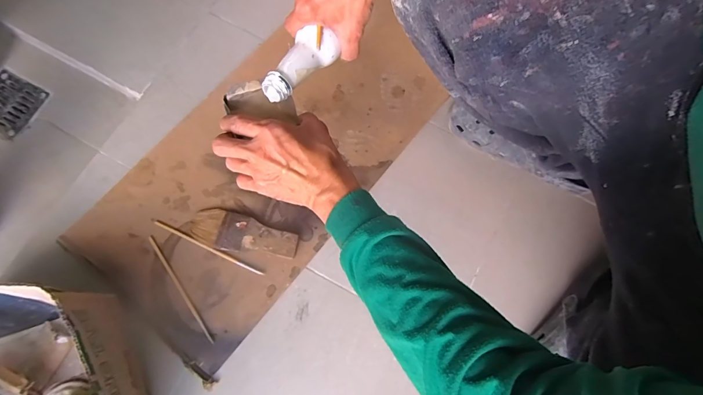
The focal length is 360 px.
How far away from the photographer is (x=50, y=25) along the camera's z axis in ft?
2.001

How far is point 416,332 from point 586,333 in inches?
11.40

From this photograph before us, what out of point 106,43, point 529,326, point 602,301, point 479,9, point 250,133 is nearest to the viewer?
point 479,9

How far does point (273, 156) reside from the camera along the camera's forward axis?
1.146 ft

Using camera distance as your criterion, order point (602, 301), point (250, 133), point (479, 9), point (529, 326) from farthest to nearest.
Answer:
point (529, 326) > point (602, 301) > point (250, 133) > point (479, 9)

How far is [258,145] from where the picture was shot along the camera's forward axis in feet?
1.148

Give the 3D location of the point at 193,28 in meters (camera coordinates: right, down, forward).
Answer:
(-0.275, -0.295, 0.623)

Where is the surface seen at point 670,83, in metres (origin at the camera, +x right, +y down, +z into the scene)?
(0.249, -0.089, 0.279)

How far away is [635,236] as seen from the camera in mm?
355

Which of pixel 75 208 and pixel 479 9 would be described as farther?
pixel 75 208

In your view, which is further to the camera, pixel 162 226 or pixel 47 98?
pixel 47 98

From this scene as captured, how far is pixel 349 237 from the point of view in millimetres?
311

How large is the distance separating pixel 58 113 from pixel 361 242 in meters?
0.616

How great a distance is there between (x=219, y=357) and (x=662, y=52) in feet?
1.856

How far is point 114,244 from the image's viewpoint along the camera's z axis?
0.511 m

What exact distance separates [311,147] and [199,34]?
0.417 metres

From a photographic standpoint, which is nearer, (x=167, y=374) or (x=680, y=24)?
(x=680, y=24)

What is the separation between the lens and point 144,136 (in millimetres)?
568

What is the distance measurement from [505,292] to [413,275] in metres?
0.315

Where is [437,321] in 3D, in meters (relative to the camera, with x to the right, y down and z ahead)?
(0.058, 0.084, 0.243)

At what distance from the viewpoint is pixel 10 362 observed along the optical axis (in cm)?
47.2

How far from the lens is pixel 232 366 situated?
48.6 cm

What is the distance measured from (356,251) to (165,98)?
0.465 meters
